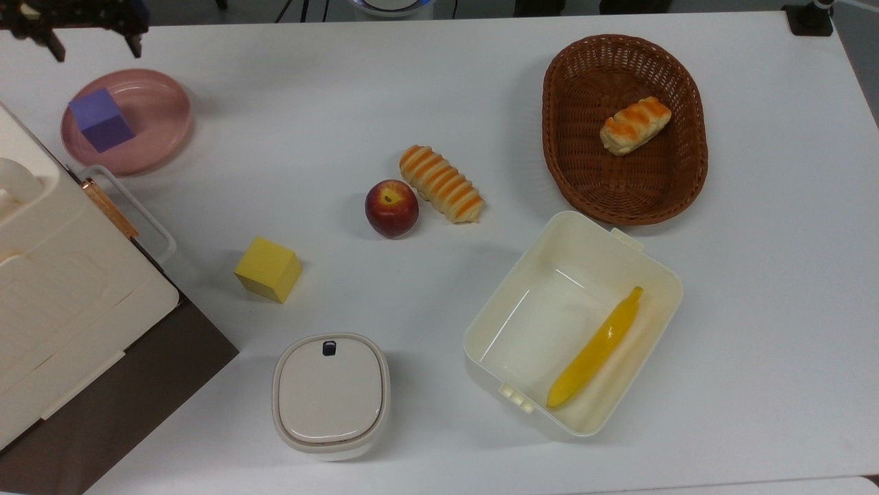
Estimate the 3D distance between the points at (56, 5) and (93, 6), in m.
0.045
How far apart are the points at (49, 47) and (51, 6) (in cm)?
10.6
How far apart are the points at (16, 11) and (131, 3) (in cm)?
12.2
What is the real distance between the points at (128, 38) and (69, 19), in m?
0.062
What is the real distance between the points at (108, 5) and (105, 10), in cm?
0.9
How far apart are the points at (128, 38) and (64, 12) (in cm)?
7.0
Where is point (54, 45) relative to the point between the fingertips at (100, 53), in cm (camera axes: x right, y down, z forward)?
-4.0, -0.2, -2.8
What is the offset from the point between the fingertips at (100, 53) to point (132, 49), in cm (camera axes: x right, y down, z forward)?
4.8, -0.1, -1.4
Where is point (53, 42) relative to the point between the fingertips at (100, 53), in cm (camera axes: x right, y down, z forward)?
-4.0, -0.4, -3.0
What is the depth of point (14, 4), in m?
0.680
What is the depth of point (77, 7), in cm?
68.3
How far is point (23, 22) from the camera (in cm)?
71.7
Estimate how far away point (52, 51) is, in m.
0.743
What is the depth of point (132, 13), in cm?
70.5
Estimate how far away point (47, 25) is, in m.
0.698
